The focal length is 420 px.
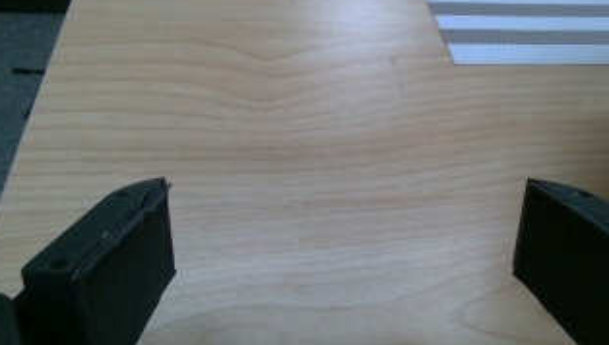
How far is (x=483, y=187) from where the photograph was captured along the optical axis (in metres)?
0.158

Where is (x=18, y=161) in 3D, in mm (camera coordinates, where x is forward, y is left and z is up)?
(150, 102, 4)

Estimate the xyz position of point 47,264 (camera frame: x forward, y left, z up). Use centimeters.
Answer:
(6.2, 3.8, -1.4)

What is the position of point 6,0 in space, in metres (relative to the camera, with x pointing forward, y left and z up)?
(1.208, 0.854, 0.492)

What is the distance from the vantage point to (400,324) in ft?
0.416

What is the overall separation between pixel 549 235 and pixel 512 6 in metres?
0.185

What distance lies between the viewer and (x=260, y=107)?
0.564ft

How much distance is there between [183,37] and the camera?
192mm

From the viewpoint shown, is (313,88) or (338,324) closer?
(338,324)

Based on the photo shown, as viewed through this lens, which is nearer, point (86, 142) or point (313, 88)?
point (86, 142)

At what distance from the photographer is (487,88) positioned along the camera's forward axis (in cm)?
18.8

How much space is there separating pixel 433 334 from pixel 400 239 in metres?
0.032

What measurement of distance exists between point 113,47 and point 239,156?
8.2 centimetres

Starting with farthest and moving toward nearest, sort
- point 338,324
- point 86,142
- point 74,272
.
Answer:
point 86,142, point 338,324, point 74,272

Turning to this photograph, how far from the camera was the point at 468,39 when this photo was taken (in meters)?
0.205

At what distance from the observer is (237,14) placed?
0.204 metres

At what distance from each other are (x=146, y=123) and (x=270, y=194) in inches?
2.28

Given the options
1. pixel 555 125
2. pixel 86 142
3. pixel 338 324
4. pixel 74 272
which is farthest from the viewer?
pixel 555 125

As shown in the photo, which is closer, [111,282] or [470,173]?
[111,282]

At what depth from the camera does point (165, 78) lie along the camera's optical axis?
0.177 metres

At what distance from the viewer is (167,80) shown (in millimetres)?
177

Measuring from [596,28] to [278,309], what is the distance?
0.220 meters

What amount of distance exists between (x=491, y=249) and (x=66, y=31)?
197 mm
